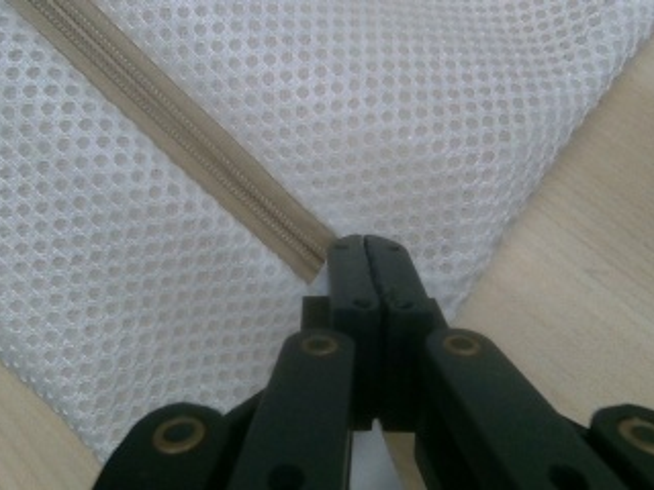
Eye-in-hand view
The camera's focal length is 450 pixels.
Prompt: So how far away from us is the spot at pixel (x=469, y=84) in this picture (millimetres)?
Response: Close to 121 mm.

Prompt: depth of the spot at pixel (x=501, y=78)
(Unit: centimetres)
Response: Depth: 12.1 cm.

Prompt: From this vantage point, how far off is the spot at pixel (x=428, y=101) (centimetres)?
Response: Maybe 11.9 cm.

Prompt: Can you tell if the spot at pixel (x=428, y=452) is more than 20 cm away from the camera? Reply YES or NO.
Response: NO

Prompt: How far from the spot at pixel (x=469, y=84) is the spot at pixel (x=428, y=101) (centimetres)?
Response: Roughly 1.3 cm.

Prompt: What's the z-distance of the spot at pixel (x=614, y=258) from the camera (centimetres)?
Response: It's about 11.2 cm away.

